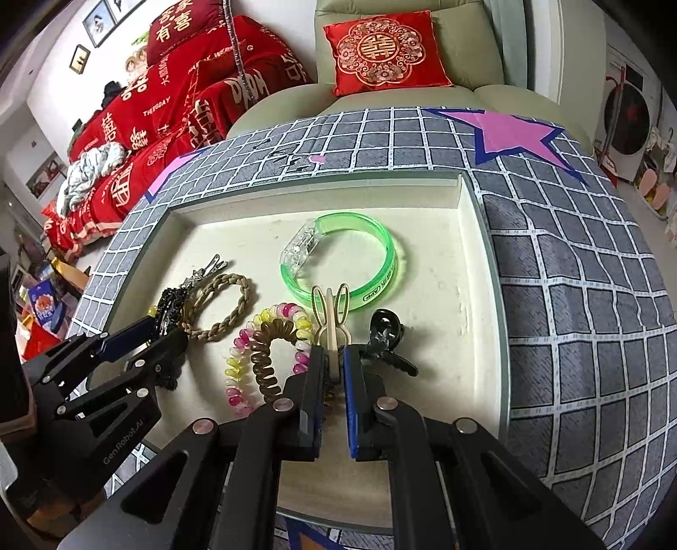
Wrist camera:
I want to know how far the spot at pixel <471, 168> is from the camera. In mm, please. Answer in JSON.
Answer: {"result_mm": 208}
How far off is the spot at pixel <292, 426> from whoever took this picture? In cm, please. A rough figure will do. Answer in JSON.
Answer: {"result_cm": 7}
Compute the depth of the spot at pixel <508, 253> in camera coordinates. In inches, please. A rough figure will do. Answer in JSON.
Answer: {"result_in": 6}
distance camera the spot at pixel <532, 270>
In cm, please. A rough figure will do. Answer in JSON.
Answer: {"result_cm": 14}
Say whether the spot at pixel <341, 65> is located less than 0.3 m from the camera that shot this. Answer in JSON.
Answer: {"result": false}
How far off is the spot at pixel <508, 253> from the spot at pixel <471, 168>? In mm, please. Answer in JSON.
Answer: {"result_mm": 108}
